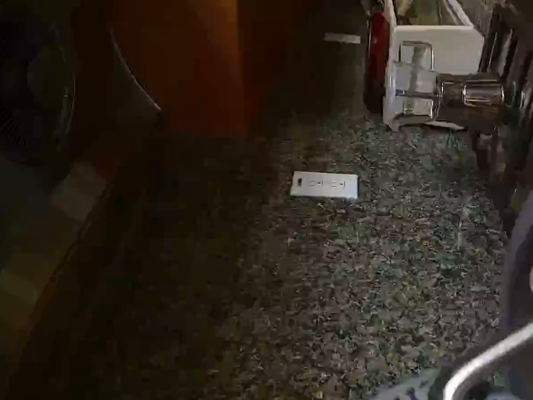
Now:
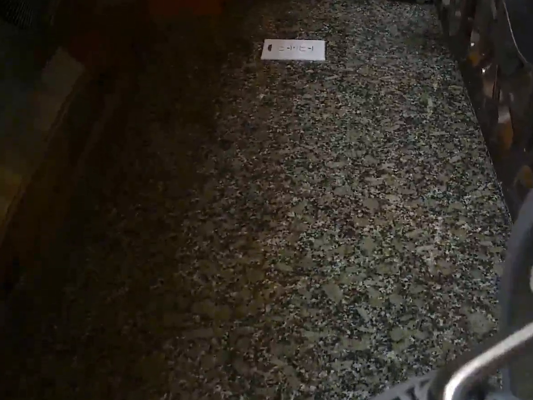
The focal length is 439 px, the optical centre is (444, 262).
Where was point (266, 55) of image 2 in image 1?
[295, 190]
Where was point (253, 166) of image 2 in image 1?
[278, 330]
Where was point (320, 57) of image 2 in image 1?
[352, 194]
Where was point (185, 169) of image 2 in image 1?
[201, 331]
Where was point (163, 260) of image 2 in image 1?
out of view
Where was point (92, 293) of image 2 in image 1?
out of view
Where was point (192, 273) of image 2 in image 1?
out of view
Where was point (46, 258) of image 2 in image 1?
out of view
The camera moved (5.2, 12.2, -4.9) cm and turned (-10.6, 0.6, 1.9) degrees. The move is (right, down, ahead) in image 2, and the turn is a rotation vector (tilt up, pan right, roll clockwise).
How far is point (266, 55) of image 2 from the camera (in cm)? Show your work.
Same point in image 1: (295, 190)
Lens distortion: too large to triangulate
Depth by eye ≈ 74.6 cm
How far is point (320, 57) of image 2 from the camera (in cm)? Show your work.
Same point in image 1: (352, 194)
Lens distortion: too large to triangulate
Depth by eye ≈ 76.6 cm
